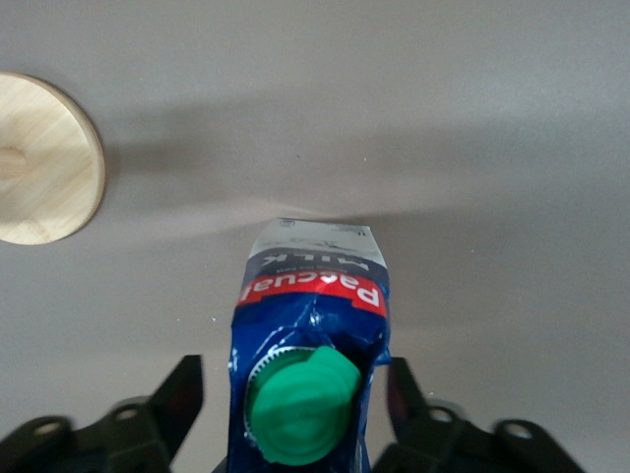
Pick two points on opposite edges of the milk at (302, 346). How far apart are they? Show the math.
Physical size ≈ 5.0 cm
Edge pixels: (231, 345), (388, 348)
Size in the image = √((388 − 231)² + (348 − 345)²) = 157 px
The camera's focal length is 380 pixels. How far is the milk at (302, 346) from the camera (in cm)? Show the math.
Distance = focal length × physical size ÷ size in the image = 380 × 5.0 ÷ 157 = 12.1 cm
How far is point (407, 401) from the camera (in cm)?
11.8
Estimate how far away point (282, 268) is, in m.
0.146
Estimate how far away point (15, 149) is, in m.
0.273
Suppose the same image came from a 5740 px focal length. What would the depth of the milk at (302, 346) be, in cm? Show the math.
Distance = focal length × physical size ÷ size in the image = 5740 × 5.0 ÷ 157 = 182.8 cm
